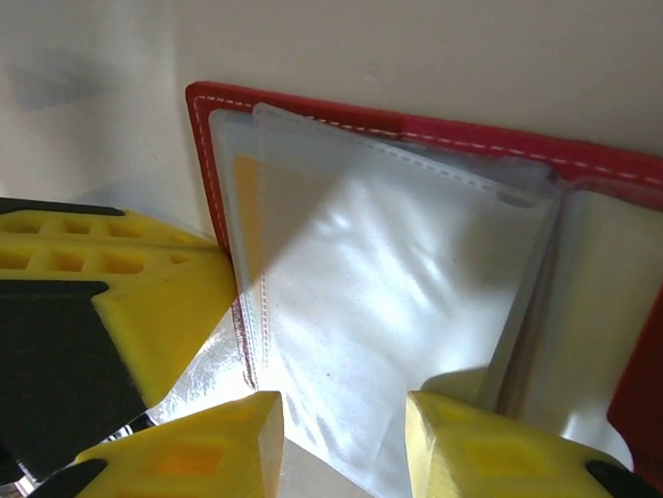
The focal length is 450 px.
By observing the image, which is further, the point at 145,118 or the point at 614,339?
the point at 145,118

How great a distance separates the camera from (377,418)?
11.6cm

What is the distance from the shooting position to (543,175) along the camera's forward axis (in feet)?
0.212

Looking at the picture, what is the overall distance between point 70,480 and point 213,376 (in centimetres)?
12.6

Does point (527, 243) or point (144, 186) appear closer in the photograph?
point (527, 243)

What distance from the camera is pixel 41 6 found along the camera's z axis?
14.2 centimetres

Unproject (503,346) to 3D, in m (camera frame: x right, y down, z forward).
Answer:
(0.031, 0.018, 0.080)

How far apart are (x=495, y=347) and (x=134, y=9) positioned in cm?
11.6

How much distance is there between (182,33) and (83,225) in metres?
0.061

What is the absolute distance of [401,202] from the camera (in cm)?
7.9

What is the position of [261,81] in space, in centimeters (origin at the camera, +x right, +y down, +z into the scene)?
(-1.5, -3.5, 9.6)

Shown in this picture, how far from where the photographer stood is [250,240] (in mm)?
116

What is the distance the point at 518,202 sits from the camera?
0.220 feet

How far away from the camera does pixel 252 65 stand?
95 millimetres

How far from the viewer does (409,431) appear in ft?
0.295

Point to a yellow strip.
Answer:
(248, 201)

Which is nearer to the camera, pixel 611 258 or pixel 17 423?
pixel 611 258
